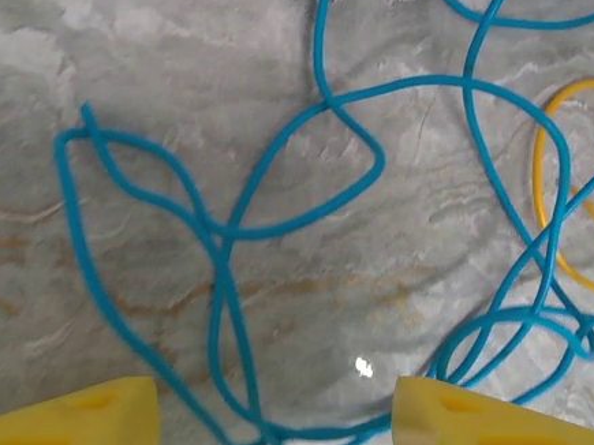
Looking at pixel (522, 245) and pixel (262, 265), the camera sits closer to pixel (262, 265).
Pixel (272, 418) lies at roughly 4 inches from the camera.
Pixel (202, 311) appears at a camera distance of 4 inches.
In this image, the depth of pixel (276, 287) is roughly 4 inches.
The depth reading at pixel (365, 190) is 4 inches.
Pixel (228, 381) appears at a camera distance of 4 inches.
